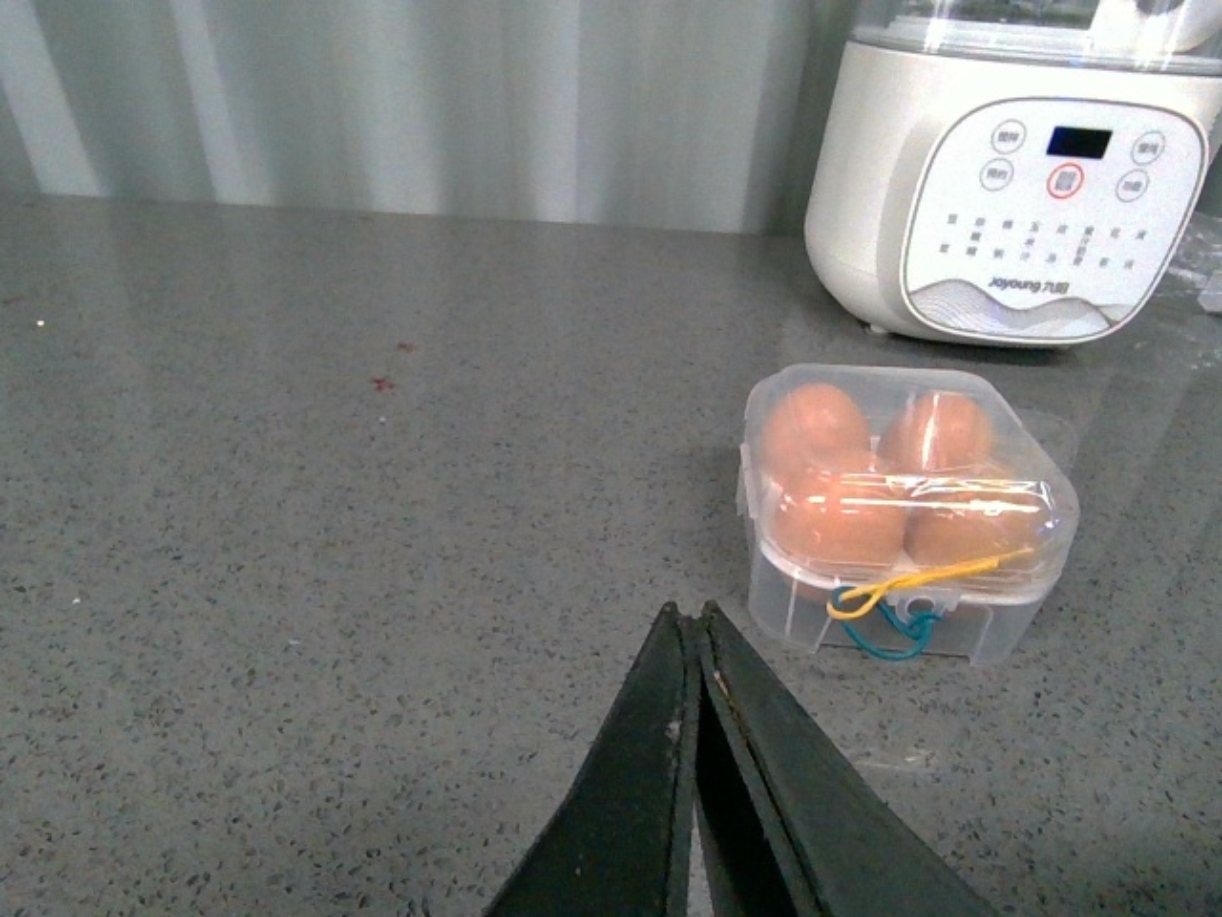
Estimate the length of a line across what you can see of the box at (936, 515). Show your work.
Actual size ~ 10.2 cm
Edge pixels: (740, 503), (1075, 524)
Apparent size = sqrt((1075 - 740)**2 + (524 - 503)**2) = 336 px
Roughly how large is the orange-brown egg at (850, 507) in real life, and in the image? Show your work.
Actual size ~ 3.8 cm
Edge pixels: (777, 504), (905, 510)
Apparent size = sqrt((905 - 777)**2 + (510 - 504)**2) = 128 px
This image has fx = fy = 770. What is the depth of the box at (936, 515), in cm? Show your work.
Depth = focal length * actual size / apparent size = 770 * 10.2 / 336 = 23.4 cm
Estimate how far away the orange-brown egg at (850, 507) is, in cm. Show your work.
Depth = focal length * actual size / apparent size = 770 * 3.8 / 128 = 22.9 cm
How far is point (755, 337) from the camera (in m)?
0.489
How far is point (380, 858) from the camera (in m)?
0.184
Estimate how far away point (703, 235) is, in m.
0.706
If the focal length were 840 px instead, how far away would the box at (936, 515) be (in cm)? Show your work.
Depth = focal length * actual size / apparent size = 840 * 10.2 / 336 = 25.5 cm
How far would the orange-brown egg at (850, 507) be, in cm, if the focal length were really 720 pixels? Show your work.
Depth = focal length * actual size / apparent size = 720 * 3.8 / 128 = 21.4 cm
